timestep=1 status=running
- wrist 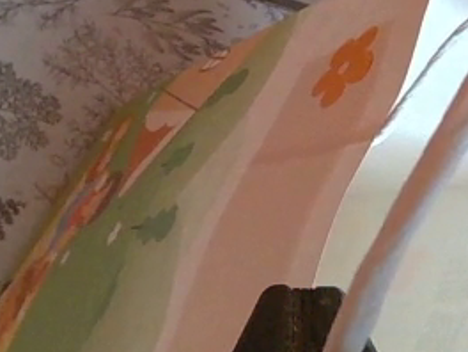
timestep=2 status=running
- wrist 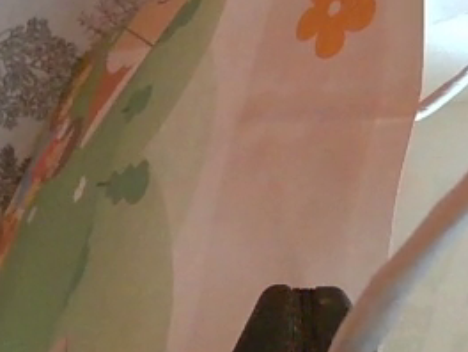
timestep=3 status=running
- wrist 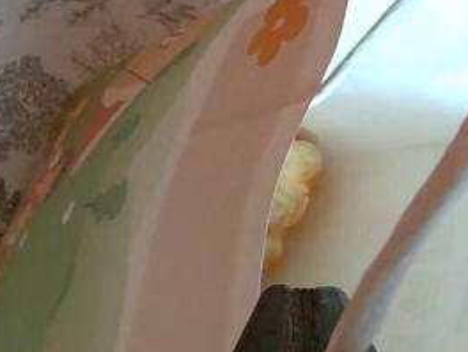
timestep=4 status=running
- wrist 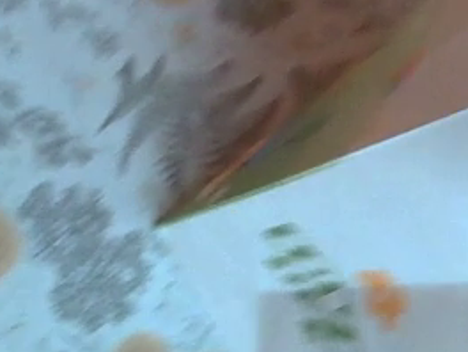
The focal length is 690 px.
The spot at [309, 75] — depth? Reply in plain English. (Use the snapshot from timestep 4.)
I'd say 0.455 m.
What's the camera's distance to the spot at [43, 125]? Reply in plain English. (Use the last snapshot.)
It's 0.393 m away.
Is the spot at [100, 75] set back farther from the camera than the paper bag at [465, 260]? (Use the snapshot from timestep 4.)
yes
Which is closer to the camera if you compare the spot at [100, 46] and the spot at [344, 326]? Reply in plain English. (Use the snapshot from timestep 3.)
The spot at [344, 326] is closer.
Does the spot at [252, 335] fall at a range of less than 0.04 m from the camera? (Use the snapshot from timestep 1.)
no
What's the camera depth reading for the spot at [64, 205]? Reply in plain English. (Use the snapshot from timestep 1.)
Roughly 0.357 m.
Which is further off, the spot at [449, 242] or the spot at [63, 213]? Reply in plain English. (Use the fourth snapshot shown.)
The spot at [63, 213] is deeper.
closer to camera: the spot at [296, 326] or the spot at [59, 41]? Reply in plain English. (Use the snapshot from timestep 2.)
Pretty sure it's the spot at [296, 326].
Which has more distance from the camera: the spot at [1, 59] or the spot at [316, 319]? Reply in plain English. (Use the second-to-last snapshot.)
It's the spot at [1, 59].
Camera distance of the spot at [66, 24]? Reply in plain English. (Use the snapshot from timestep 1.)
That's 0.398 m.
